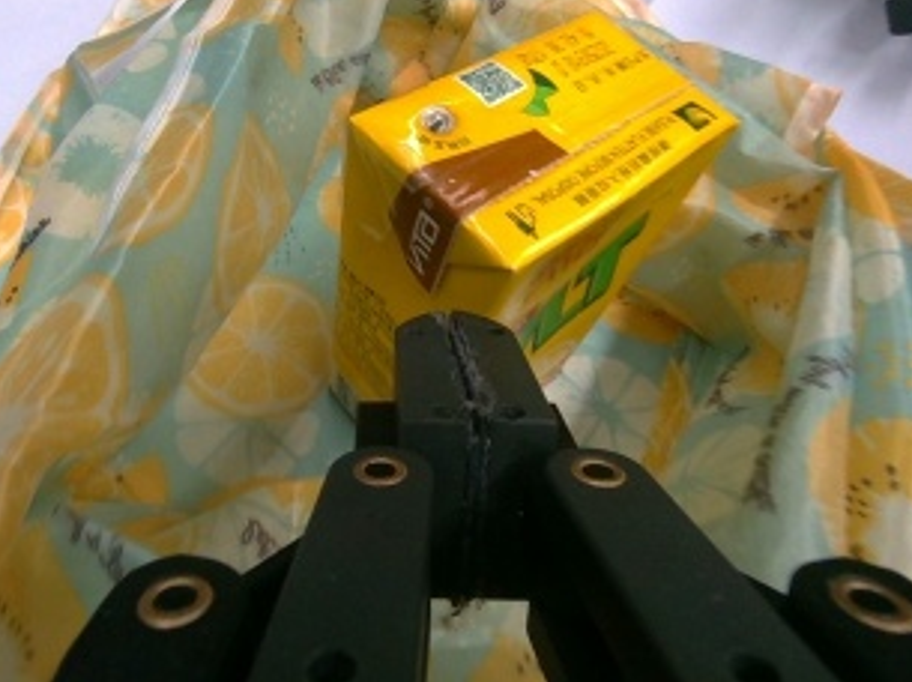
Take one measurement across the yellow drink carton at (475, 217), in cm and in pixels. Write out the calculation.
Actual size ≈ 11.3 cm
Edges: (350, 384), (621, 26)
Size in the image = √((621 − 350)² + (384 − 26)²) = 449 px
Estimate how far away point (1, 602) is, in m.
0.100
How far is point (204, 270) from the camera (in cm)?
12.9
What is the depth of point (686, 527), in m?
0.063
